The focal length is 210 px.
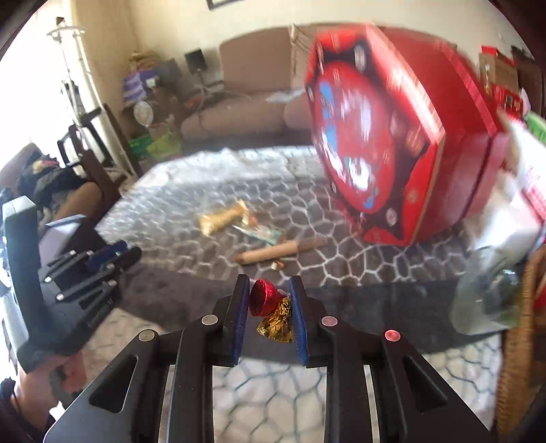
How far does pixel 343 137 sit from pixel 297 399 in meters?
0.289

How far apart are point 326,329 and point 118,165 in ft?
5.487

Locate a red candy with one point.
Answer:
(261, 296)

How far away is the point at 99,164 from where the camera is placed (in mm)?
782

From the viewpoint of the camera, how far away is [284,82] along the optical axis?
1.146 metres

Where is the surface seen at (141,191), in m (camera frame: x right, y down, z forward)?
(-0.371, -0.100, 0.527)

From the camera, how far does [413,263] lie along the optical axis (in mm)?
222

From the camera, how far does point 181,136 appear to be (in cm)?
111.4

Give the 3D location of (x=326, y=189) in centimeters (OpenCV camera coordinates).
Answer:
(10.3, -6.5, 35.9)

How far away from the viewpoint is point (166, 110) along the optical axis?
4.842 ft

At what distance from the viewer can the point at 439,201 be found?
12.8cm

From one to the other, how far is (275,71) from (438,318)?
1.486m

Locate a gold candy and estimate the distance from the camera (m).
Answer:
(278, 324), 0.104 m

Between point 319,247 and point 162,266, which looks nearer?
point 319,247

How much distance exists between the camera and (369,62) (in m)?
0.115

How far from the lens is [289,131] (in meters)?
0.920

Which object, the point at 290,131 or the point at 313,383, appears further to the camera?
the point at 290,131

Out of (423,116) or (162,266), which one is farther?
(162,266)

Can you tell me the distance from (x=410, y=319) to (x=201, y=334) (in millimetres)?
221
